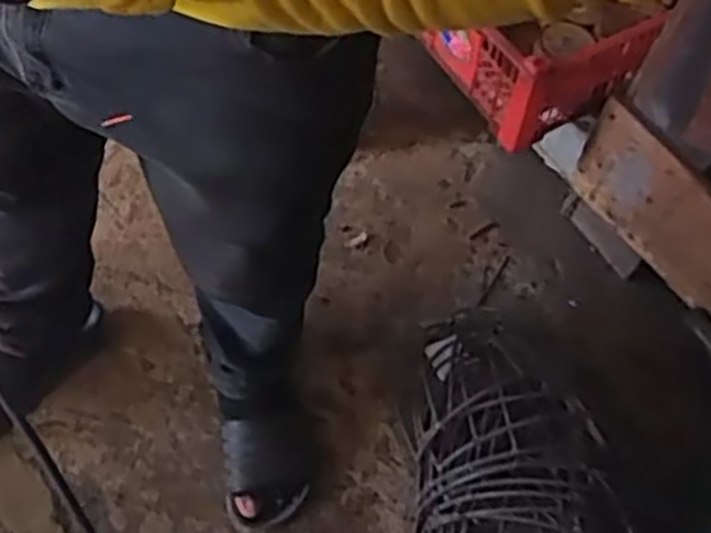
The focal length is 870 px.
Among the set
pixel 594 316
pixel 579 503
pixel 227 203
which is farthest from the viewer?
pixel 594 316

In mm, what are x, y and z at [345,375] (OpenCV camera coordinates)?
(-16, 136, 1159)

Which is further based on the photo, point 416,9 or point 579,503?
point 579,503

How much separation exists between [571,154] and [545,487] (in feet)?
1.476

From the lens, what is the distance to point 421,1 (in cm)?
28.2

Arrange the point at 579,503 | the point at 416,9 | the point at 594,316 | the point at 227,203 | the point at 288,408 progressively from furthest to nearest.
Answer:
1. the point at 594,316
2. the point at 288,408
3. the point at 579,503
4. the point at 227,203
5. the point at 416,9

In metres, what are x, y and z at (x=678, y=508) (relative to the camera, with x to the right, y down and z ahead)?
(0.352, 0.260, 1.062)

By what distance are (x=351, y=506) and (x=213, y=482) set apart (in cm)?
16.6

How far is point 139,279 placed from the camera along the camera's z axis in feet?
3.882

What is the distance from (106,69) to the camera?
1.542 feet

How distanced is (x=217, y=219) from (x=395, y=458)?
579 mm

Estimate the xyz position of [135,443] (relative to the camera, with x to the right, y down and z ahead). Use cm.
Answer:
(-27.2, 21.4, 108.6)

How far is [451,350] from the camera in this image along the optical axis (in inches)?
44.86

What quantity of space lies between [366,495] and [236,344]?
0.869 feet

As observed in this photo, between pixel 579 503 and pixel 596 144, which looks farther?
pixel 596 144

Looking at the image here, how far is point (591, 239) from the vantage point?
123.3 cm

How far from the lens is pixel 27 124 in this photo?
61.0 cm

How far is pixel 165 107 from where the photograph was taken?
0.499 meters

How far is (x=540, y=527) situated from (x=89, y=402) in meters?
0.539

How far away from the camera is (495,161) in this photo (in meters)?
1.283

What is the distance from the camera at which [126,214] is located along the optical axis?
1217 mm

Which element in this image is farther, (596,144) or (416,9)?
(596,144)

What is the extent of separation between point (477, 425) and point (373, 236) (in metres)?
0.323
